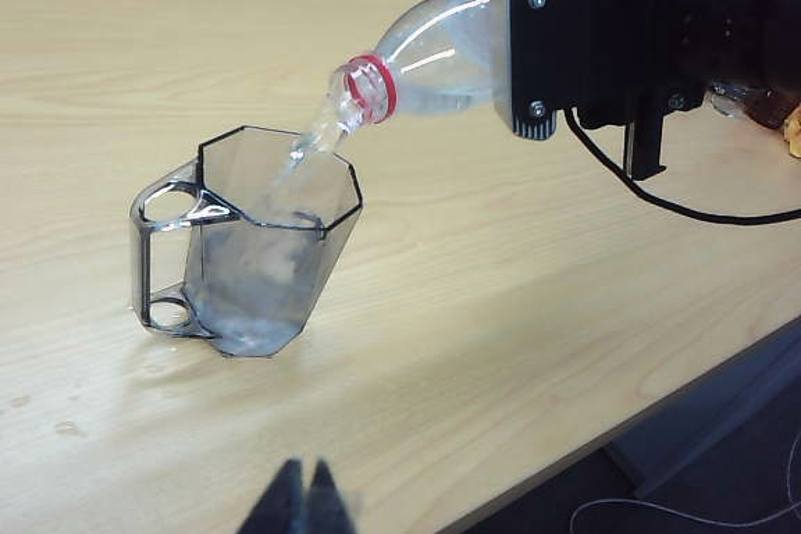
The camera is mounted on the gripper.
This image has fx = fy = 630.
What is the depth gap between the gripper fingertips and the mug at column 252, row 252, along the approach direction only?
Still 18.0 cm.
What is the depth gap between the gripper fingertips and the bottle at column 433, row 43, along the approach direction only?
Still 23.7 cm.
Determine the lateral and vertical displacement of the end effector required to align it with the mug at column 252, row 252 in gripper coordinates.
Move the gripper 4.5 cm to the left and 6.7 cm down.
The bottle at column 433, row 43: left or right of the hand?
Right, as far as I can tell.
